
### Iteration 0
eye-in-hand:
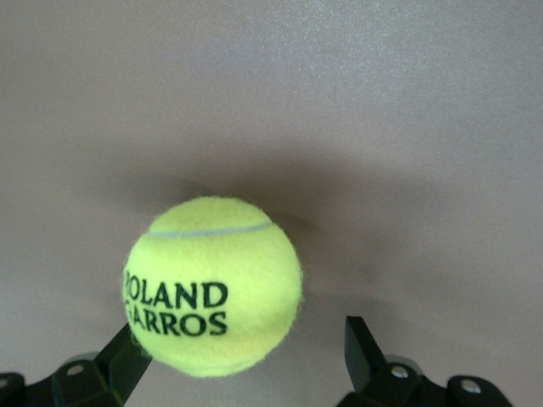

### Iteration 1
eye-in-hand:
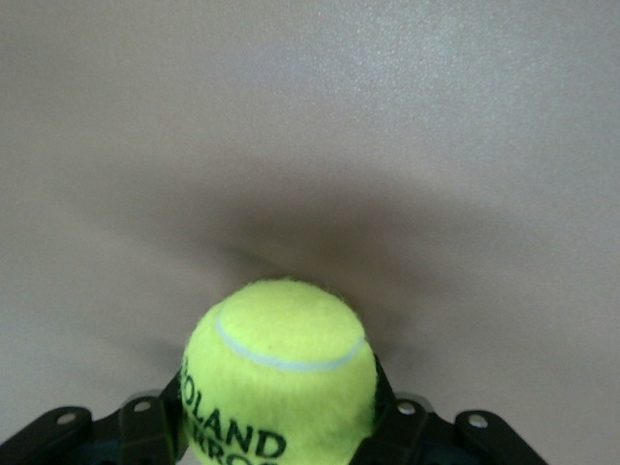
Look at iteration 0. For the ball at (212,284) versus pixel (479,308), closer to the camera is the ball at (212,284).
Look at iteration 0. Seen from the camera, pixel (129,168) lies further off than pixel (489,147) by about 2.4 cm.
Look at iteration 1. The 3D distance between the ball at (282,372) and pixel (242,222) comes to 6.4 cm.
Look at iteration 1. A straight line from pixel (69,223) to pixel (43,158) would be 2.8 cm long.
